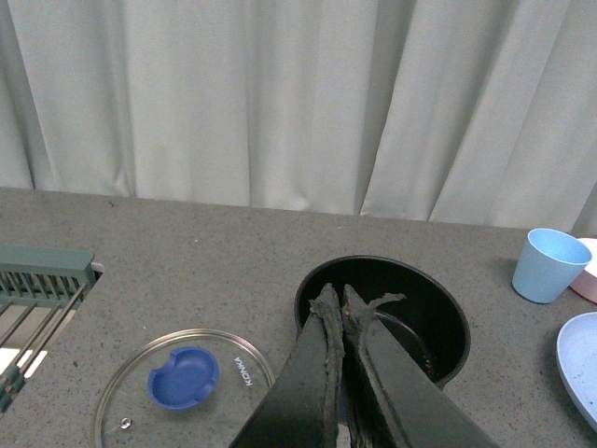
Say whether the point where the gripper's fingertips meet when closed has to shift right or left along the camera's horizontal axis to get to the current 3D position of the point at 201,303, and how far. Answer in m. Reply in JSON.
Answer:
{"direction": "left", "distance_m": 0.135}

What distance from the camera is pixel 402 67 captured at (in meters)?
0.511

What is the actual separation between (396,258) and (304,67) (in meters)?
0.317

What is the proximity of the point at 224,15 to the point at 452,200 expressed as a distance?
0.461 m

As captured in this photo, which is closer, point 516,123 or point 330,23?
point 330,23

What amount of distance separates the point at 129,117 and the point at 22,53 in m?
0.154

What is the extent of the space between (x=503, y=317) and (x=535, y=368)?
7.8 centimetres

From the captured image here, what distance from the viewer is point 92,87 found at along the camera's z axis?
0.568 meters

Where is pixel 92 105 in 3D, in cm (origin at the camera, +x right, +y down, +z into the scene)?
(-32.4, -19.7, 58.3)

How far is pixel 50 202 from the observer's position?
2.144 feet

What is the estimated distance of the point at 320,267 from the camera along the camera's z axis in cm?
41.2

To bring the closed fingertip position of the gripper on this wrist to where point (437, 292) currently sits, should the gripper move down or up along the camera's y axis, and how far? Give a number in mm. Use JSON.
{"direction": "down", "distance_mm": 50}

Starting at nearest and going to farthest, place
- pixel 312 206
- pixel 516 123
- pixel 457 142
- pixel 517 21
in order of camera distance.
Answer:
pixel 517 21 → pixel 516 123 → pixel 457 142 → pixel 312 206

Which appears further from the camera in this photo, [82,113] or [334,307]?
[82,113]

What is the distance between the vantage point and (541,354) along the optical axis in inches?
17.49

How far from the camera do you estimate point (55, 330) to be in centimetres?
46.7

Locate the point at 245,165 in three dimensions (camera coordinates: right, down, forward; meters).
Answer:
(-0.088, -0.108, 0.626)

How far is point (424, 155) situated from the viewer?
609mm

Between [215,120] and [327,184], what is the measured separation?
0.209 meters

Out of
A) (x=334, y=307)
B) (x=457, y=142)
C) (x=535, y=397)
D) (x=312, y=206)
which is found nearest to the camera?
(x=334, y=307)

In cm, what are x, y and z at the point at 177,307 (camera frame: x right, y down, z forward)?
(-15.2, 9.8, 46.9)

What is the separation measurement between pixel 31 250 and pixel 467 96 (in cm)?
68.6

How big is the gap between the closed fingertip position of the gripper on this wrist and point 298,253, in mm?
473

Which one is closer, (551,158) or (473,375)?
(473,375)

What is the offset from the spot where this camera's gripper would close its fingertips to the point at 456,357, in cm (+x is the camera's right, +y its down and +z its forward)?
(13.8, 10.1, 24.6)

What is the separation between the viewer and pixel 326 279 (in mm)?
422

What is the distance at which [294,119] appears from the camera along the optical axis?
584 millimetres
